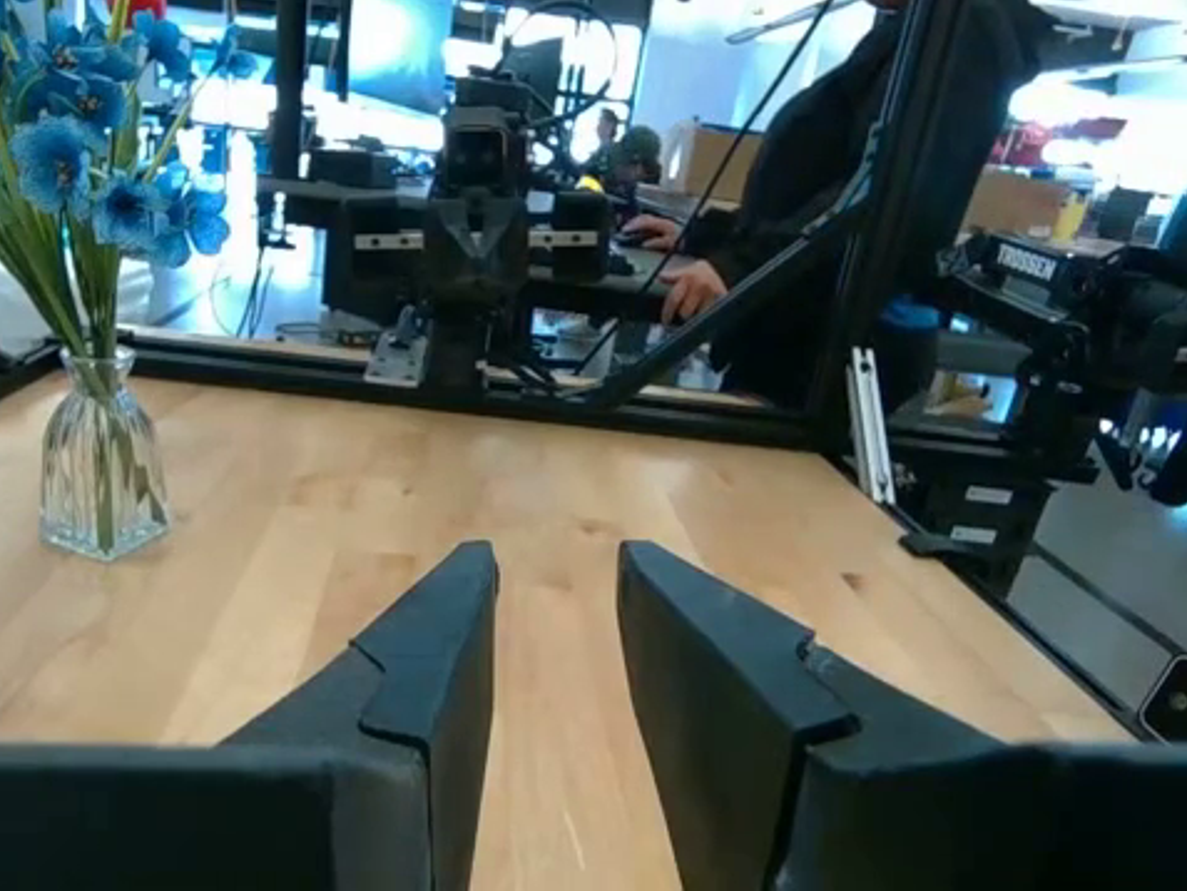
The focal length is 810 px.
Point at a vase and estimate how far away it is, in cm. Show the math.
Location: (103, 508)
Opposite edges: (104, 359), (104, 558)
Size in pixels = 558 − 359 = 199 px
True size ≈ 11.3 cm
Distance from the camera = focal length × true size ÷ size in pixels = 810 × 11.3 ÷ 199 = 46.0 cm
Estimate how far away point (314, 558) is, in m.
0.488
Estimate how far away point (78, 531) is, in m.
0.461
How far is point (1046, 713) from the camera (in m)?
0.430
